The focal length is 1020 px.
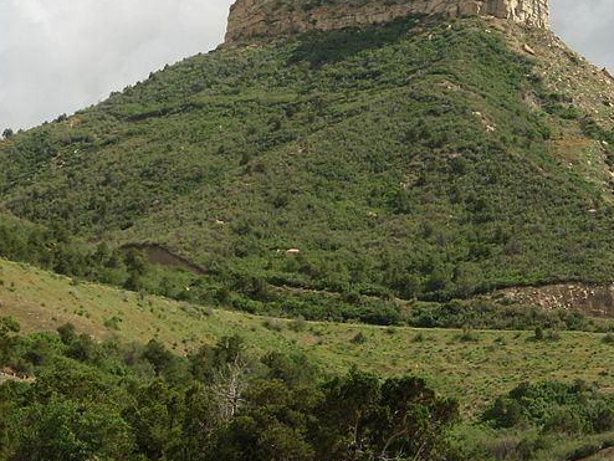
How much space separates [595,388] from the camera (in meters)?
60.9

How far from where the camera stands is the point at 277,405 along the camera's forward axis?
2947 cm

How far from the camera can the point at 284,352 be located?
59.9m

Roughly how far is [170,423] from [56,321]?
25.9m

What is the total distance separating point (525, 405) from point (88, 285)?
2830 centimetres

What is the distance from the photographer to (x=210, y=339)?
201ft

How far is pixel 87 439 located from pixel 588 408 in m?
40.0

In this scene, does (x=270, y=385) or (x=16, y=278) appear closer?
(x=270, y=385)

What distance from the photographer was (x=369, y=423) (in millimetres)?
31199

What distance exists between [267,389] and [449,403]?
241 inches

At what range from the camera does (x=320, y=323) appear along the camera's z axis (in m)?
74.9

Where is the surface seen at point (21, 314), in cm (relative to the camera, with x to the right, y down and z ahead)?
(-1387, 406, 5124)

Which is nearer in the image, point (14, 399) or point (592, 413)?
point (14, 399)

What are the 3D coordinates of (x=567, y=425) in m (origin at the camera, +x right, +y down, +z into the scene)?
(13.91, 10.39, 54.75)

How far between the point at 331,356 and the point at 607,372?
17225 millimetres

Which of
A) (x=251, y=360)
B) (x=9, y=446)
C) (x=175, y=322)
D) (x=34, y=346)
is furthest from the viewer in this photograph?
(x=175, y=322)

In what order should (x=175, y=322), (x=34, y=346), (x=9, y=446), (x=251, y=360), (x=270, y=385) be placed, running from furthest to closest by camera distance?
(x=175, y=322) > (x=251, y=360) > (x=34, y=346) > (x=270, y=385) > (x=9, y=446)

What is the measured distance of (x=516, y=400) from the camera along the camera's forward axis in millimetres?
57253

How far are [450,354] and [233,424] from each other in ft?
134

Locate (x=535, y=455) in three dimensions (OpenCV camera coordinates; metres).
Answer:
(11.42, 11.21, 51.47)

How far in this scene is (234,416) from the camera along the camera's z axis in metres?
28.9

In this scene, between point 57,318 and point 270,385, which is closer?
point 270,385

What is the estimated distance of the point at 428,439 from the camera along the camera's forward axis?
31.5 meters
